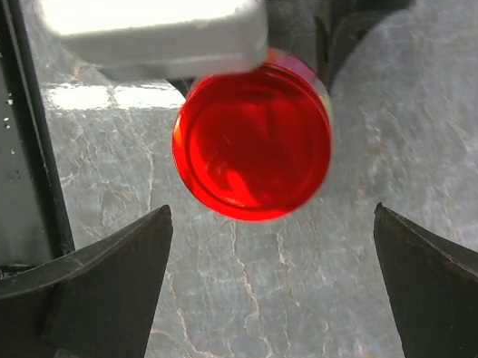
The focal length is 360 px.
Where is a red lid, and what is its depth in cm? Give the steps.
Pixel: (253, 130)
Opposite edges: (176, 164), (330, 125)
Size in the image = sqrt((330 - 176)^2 + (164 - 125)^2) = 159 px
Real size: about 6.1 cm
Distance = focal length * real size / size in the image = 360 * 6.1 / 159 = 13.8 cm
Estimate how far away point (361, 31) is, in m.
0.15
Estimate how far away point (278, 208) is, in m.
0.14
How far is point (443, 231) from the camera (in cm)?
31.4
